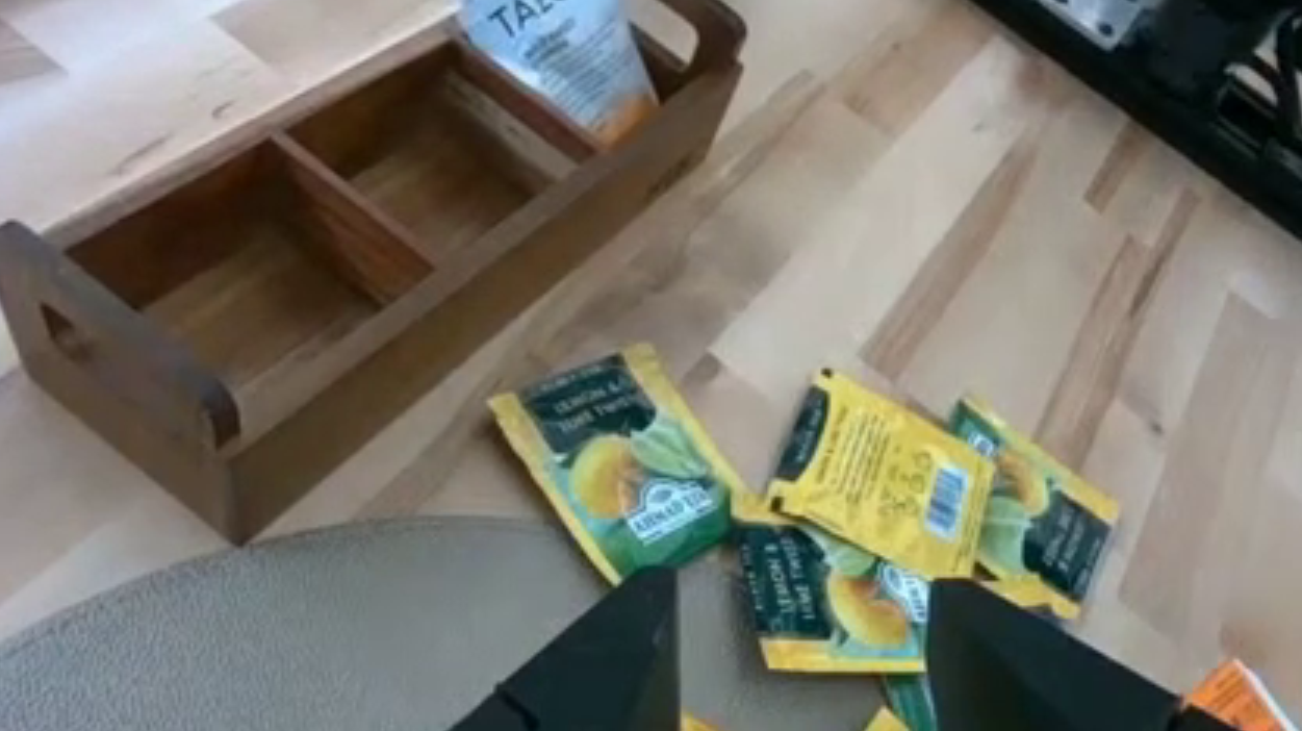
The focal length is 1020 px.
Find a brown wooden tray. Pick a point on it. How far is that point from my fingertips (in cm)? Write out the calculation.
Where the fingertips would meet: at (820, 617), depth ≈ 11.0 cm
Brown wooden tray: at (241, 310), depth ≈ 30.2 cm
Forward = object depth - fingertip depth = 30.2 - 11.0 = 19.2 cm
Right of the fingertips ≈ -15.6 cm
Down from the fingertips ≈ -5.8 cm
Straight-line distance = √(forward² + right² + down²) = √(19.2² + (-15.6)² + (-5.8)²) = 25.4 cm
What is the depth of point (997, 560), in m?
0.36
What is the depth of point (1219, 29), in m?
0.52
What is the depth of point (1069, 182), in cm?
50.2
